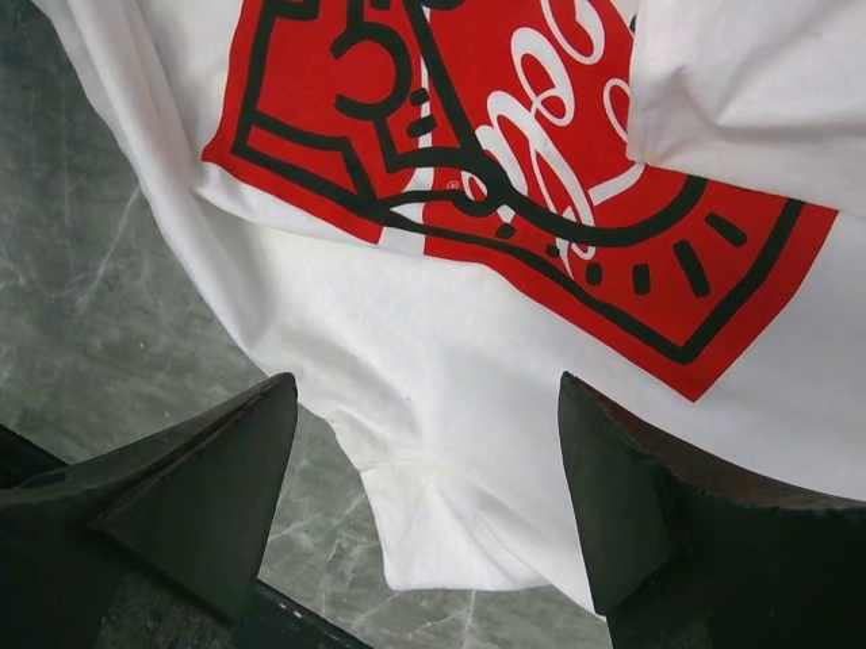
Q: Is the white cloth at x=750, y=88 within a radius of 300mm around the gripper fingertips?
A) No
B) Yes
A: B) Yes
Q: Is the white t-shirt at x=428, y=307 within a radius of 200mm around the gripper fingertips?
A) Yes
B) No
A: A) Yes
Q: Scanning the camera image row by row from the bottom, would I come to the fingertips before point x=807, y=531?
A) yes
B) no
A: B) no
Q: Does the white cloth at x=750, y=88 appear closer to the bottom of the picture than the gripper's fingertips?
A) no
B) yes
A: A) no
